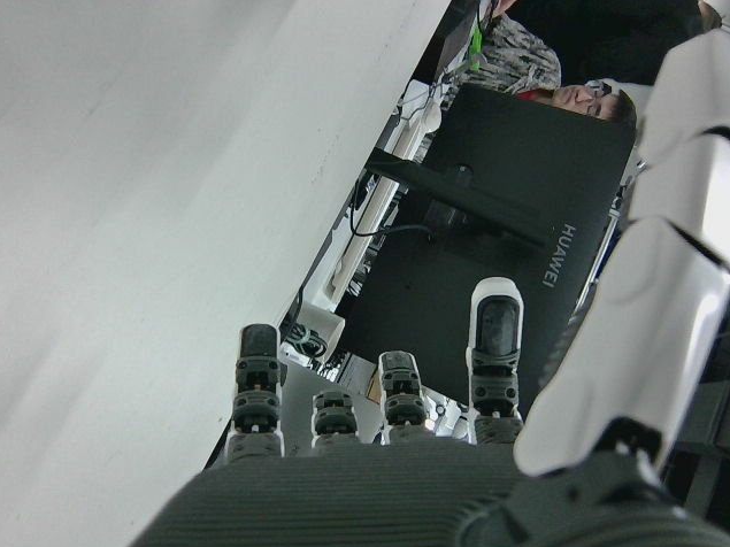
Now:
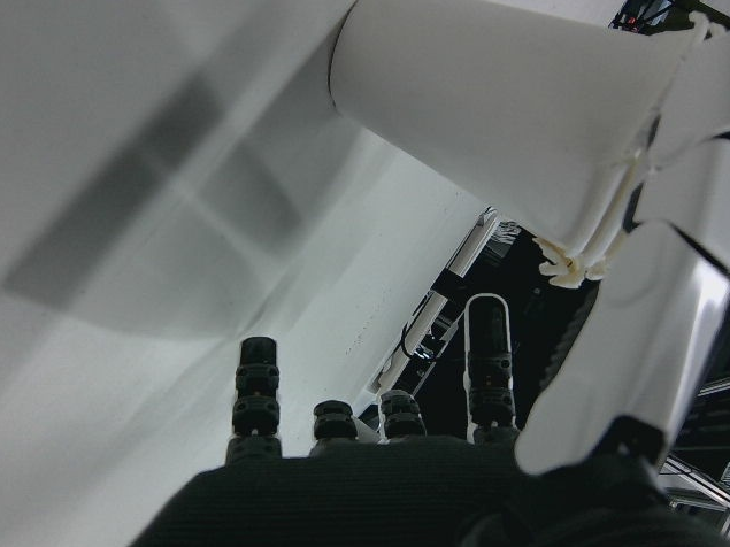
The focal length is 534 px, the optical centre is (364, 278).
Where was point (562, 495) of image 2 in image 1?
on the gripper
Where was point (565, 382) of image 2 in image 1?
on the gripper
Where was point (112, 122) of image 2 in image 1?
out of view
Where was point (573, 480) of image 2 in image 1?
on the gripper
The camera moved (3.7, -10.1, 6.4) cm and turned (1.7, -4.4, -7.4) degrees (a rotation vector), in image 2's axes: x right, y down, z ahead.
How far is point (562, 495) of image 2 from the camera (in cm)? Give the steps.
Match in image 1: it moves with the camera, so can't triangulate
Estimated depth ≈ 7.3 cm
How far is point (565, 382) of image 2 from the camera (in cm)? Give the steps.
Match in image 1: it moves with the camera, so can't triangulate
Estimated depth ≈ 7.9 cm
